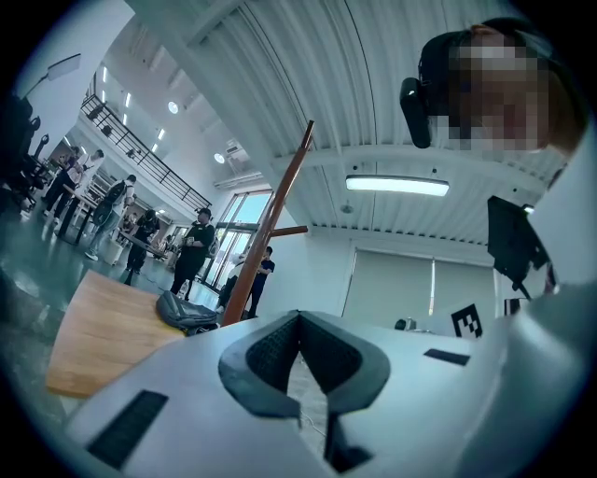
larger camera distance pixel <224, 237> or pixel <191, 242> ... Pixel <224, 237>.
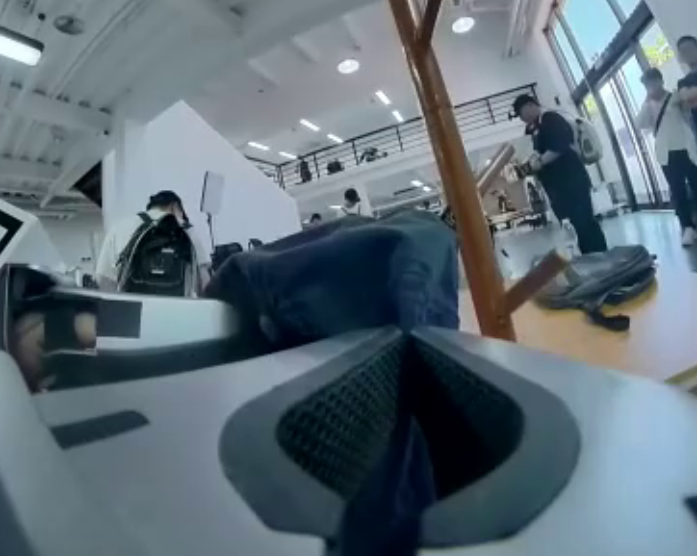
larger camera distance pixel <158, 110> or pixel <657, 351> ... Pixel <158, 110>.
